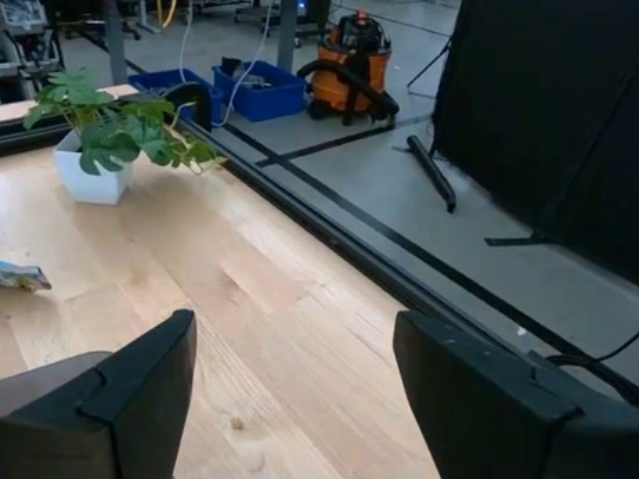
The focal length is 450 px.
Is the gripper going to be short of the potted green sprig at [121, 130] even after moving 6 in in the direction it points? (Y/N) Y
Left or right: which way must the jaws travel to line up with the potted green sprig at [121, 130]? Should be left.
